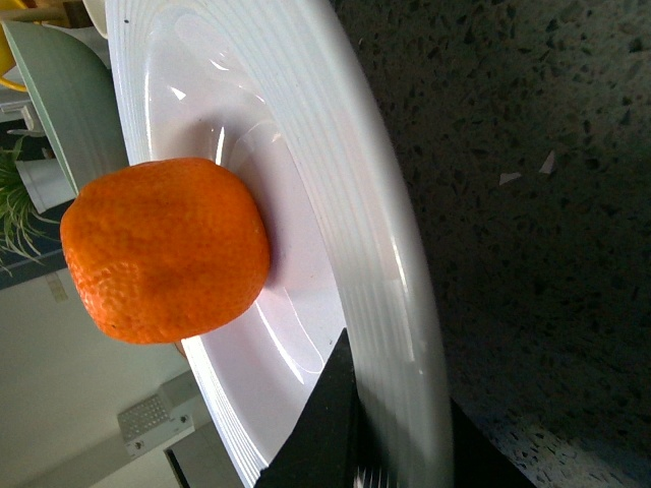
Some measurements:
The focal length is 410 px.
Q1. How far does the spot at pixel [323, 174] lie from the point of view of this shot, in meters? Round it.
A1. 0.06 m.

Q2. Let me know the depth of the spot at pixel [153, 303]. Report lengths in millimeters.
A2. 123 mm.

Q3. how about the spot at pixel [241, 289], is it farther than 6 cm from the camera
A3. Yes.

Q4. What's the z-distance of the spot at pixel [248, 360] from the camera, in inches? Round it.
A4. 7 in.

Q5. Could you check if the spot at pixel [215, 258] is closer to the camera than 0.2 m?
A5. Yes.

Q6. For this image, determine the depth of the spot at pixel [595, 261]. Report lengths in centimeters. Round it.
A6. 7 cm.

